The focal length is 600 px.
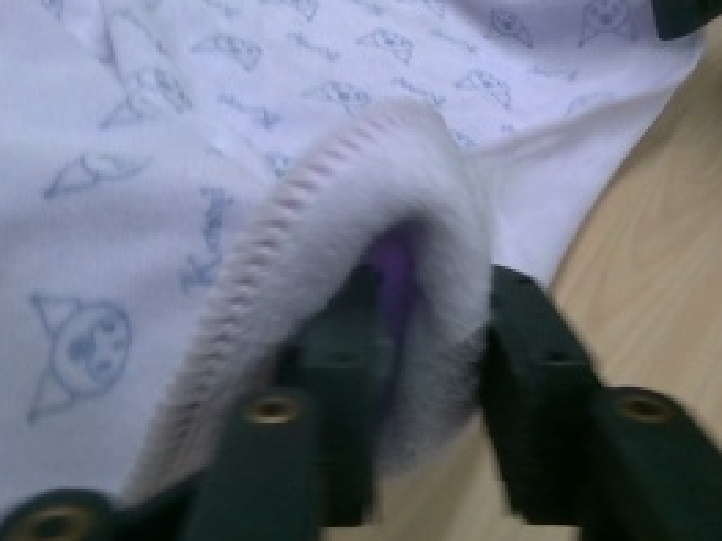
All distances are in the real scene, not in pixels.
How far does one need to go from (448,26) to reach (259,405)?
29.6cm

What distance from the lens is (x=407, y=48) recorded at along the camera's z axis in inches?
11.66

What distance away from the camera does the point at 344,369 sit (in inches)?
2.99

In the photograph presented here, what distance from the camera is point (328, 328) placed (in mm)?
85

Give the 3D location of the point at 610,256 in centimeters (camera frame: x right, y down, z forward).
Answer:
(10.1, -0.5, 23.9)

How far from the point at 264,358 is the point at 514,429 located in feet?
0.12

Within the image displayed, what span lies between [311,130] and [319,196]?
0.15 metres

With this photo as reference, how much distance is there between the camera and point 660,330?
8.60 inches

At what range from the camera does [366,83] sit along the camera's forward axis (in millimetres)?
266

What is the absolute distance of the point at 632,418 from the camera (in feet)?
0.23

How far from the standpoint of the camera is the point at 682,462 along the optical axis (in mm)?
61

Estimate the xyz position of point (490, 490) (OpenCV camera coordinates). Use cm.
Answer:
(3.6, 6.1, 16.3)

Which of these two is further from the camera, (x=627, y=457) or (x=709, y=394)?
(x=709, y=394)

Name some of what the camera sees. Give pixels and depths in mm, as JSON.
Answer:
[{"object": "rolled hem", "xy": [336, 207], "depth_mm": 93}]

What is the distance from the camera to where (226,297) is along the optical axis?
0.293 feet

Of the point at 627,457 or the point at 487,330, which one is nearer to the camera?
the point at 627,457

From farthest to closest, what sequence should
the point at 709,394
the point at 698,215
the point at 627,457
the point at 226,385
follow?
the point at 698,215 > the point at 709,394 > the point at 226,385 > the point at 627,457

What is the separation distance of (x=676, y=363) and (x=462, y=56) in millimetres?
181
